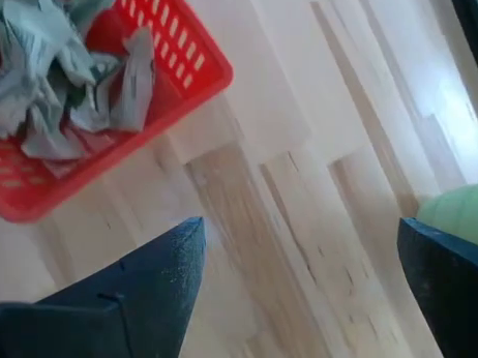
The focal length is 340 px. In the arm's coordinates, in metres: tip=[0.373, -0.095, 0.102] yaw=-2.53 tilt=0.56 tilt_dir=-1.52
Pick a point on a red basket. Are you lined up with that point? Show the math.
Red basket: at (10, 178)
Spot straight below the gripper: (233, 219)
Gap right in the picture: about -0.107 m
Gap up in the picture: about 0.019 m
Picture right, in the arm's axes = (cos(yaw), sin(yaw)) = (cos(-2.53), sin(-2.53)) = (-0.819, -0.574)
Picture up, in the arm's axes = (-sin(yaw), cos(yaw)) = (0.574, -0.819)
Move = gap right * picture right + gap up * picture up = -0.107 * (-0.819, -0.574) + 0.019 * (0.574, -0.819) = (0.099, 0.046) m
New position = tip + move = (0.373, -0.095) + (0.099, 0.046) = (0.472, -0.049) m
Distance to move = sqrt(0.099^2 + 0.046^2) = 0.109 m
Lined up (within 0.02 m)? 0.109 >= 0.02, so no
